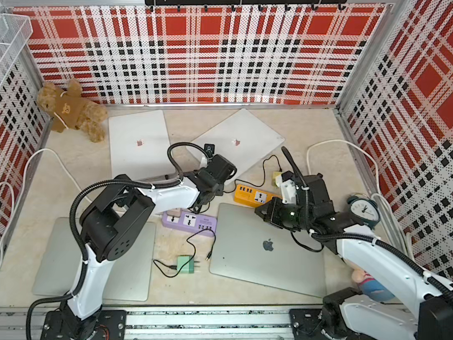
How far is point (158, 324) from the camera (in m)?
0.765
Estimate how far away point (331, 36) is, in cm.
104.4
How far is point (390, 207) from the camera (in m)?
0.994
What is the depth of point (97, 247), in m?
0.533
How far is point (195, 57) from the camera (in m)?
1.119
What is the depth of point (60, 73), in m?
1.150
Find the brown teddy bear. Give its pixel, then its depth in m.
(67, 107), 1.117 m
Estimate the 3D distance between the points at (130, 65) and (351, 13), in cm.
76.2
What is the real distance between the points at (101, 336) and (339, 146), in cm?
95.6
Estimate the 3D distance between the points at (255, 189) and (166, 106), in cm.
54.7
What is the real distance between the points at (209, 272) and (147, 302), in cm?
18.0
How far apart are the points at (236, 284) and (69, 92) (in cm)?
84.4
